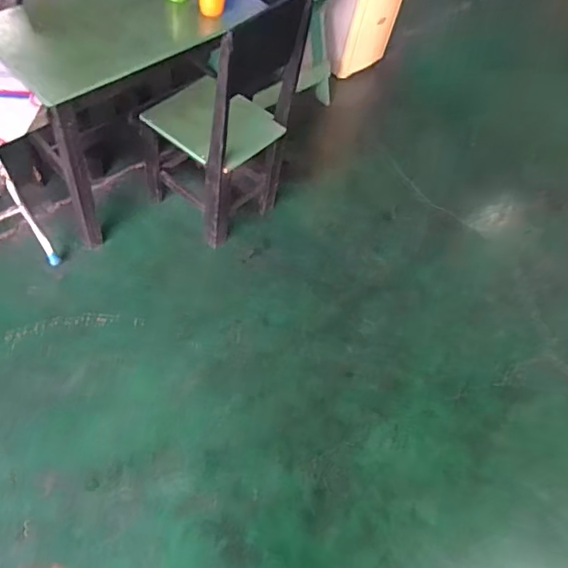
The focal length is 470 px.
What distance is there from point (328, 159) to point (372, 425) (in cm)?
134.6

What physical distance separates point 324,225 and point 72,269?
3.219ft

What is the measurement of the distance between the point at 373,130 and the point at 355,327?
1139 mm

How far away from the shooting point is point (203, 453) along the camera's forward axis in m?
1.32

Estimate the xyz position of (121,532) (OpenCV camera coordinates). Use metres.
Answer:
(-0.442, 0.685, 1.156)

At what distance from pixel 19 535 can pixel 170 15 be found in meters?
1.71

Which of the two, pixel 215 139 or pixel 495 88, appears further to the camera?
pixel 495 88

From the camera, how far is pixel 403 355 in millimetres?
1727

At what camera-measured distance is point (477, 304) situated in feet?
6.41

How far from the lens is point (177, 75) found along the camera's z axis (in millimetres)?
2007

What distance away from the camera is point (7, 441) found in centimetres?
123.9

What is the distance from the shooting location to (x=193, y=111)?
167.7 centimetres

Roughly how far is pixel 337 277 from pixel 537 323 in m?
0.71

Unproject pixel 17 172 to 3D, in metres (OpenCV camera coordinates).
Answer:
(-1.031, -0.433, 1.714)

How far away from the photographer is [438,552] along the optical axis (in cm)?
130.2

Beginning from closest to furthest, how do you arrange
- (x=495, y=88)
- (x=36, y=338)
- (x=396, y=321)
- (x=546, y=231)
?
(x=36, y=338), (x=396, y=321), (x=546, y=231), (x=495, y=88)

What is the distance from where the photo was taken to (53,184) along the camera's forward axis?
1.84 meters

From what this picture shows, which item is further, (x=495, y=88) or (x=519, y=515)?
(x=495, y=88)

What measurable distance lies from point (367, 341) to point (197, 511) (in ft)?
2.65

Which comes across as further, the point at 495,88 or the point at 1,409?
the point at 495,88

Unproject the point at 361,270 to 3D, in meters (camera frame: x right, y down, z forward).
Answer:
(0.266, -0.037, 1.839)

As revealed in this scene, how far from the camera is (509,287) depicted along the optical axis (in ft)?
6.38

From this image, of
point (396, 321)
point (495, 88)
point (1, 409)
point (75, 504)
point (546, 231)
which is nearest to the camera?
point (75, 504)
